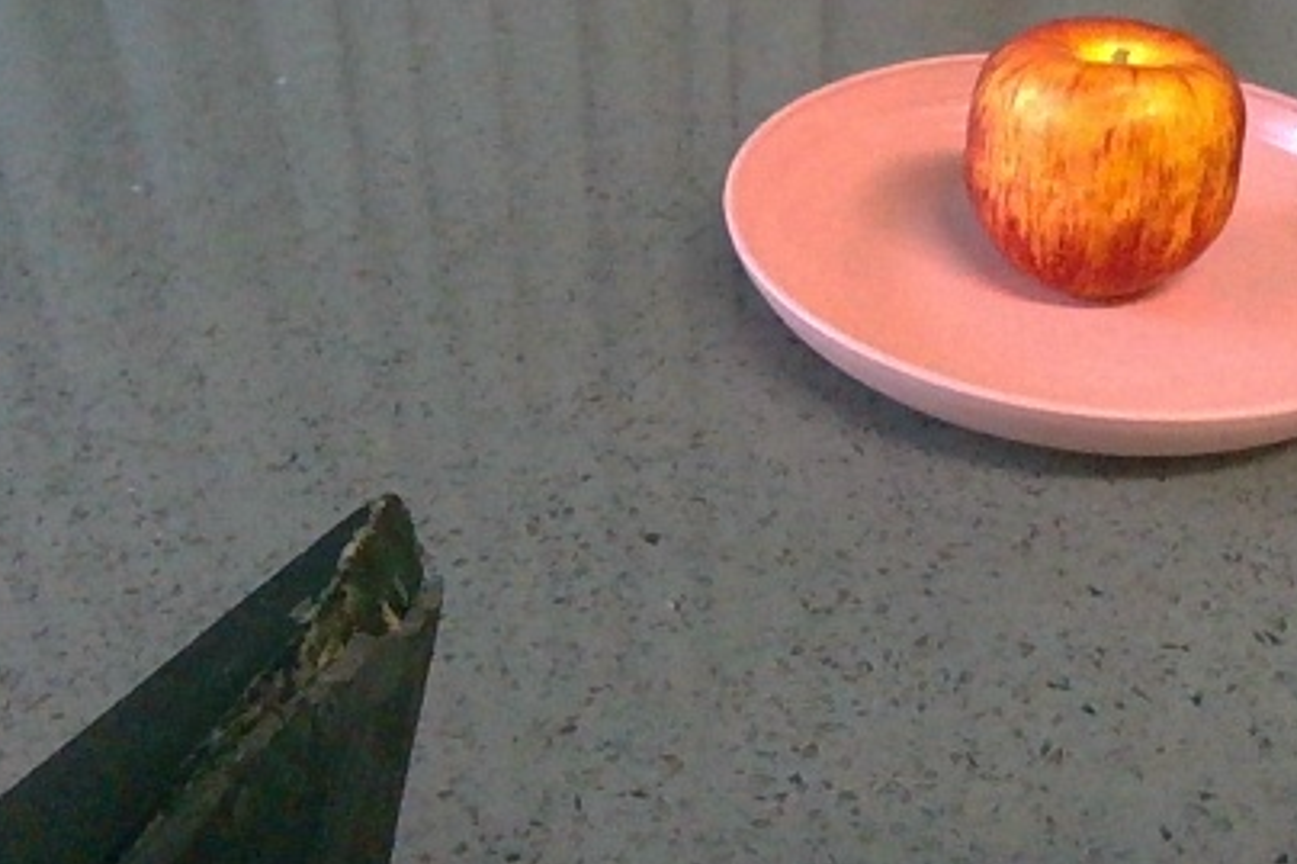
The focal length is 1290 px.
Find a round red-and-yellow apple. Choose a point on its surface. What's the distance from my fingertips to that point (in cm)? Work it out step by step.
Where the fingertips would meet: pixel (932, 513), depth ≈ 10.2 cm
Round red-and-yellow apple: pixel (1102, 130), depth ≈ 29.2 cm
Ahead = object depth - fingertip depth = 29.2 - 10.2 = 19.0 cm
Right of the fingertips ≈ 5.5 cm
Down from the fingertips ≈ -4.7 cm
Total distance = √(ahead² + right² + down²) = √(19.0² + 5.5² + (-4.7)²) = 20.3 cm
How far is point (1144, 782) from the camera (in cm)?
21.1
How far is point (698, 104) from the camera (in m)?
0.459
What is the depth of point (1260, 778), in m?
0.212
